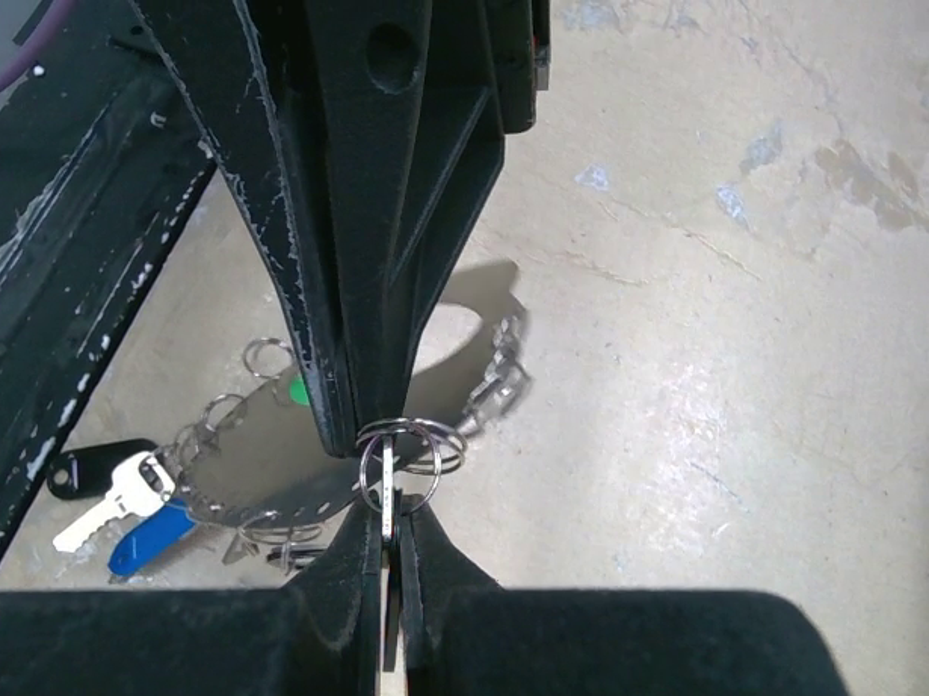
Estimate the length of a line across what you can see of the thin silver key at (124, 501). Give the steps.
Physical span ≈ 4.8 cm
Endpoints: (75, 550), (161, 465)
Span in the image = √((161 − 75)² + (550 − 465)²) = 121 px
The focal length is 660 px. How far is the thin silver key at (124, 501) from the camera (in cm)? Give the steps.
Distance from the camera = focal length × physical span / span in the image = 660 × 4.8 / 121 = 26.2 cm
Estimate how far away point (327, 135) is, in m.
0.11
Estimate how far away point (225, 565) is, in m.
0.27
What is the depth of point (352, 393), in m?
0.13
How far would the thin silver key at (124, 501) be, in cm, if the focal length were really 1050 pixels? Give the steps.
Distance from the camera = focal length × physical span / span in the image = 1050 × 4.8 / 121 = 41.7 cm
